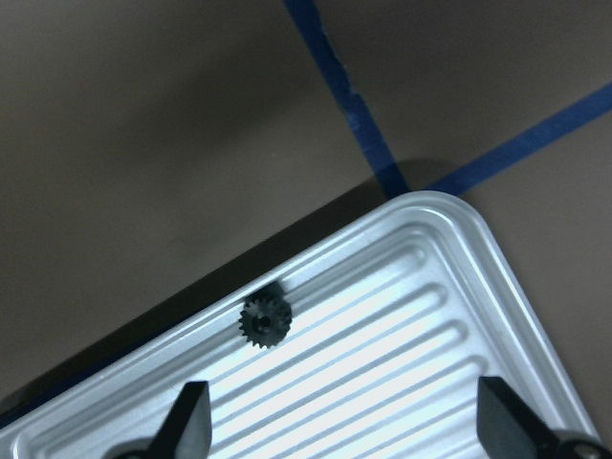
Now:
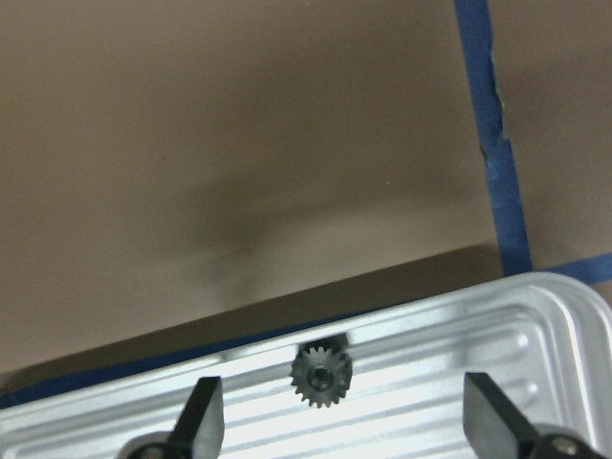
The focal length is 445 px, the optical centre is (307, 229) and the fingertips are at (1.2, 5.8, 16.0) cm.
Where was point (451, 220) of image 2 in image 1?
[334, 169]
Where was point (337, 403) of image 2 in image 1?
[282, 341]
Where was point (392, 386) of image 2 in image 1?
[327, 318]
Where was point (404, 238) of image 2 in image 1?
[301, 193]
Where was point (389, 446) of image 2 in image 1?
[340, 367]
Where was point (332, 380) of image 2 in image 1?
[272, 323]
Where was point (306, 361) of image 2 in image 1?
[249, 313]
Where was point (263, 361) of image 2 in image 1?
[220, 324]
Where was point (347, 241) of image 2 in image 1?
[258, 208]
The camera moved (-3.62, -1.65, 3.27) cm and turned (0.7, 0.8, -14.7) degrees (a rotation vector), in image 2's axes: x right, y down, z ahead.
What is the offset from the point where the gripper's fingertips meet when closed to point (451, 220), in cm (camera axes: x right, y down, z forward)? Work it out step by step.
In image 1: (334, 169)
Lens distortion: small
Without the rotation = (334, 169) rotated by (-0.7, -0.8, 14.7) degrees = (341, 183)
Parallax in x = 341 − 451 = -110 px
Pixels from centre = 341 − 307 = 34 px
Depth = (focal length × move right − pixels from centre × move ahead) / parallax = (445 × (-3.62) − 34 × 3.27) / (-110) = (-1610.9 − 111.18) / (-110) = -1722.08 / (-110) = 15.7 cm
Right of the camera = (x − centre x) × depth / focal length = (451 − 307) × 15.7 / 445 = 5.1 cm
Down from the camera = (y − centre y) × depth / focal length = (220 − 229) × 15.7 / 445 = -0.3 cm
From the fingertips = (right, down, depth) − fingertips = (5.1, -0.3, 15.7) − (1.2, 5.8, 16.0) = (3.9, -6.1, -0.3) cm
Would the fingertips close on that exact spot? no
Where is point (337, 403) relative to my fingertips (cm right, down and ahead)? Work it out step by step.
In image 1: (282, 341)
Lens distortion: small
Without the rotation = (282, 341) rotated by (-0.7, -0.8, 14.7) degrees = (247, 336)
Parallax in x = 247 − 337 = -90 px
Pixels from centre = 247 − 307 = -60 px
Depth = (focal length × move right − pixels from centre × move ahead) / parallax = (445 × (-3.62) − (-60) × 3.27) / (-90) = (-1610.9 − (-196.2)) / (-90) = -1414.7 / (-90) = 15.7 cm
Right of the camera = (x − centre x) × depth / focal length = (337 − 307) × 15.7 / 445 = 1.1 cm
Down from the camera = (y − centre y) × depth / focal length = (403 − 229) × 15.7 / 445 = 6.1 cm
From the fingertips = (right, down, depth) − fingertips = (1.1, 6.1, 15.7) − (1.2, 5.8, 16.0) = (-0.1, 0.3, -0.3) cm
Would the fingertips close on that exact spot? yes
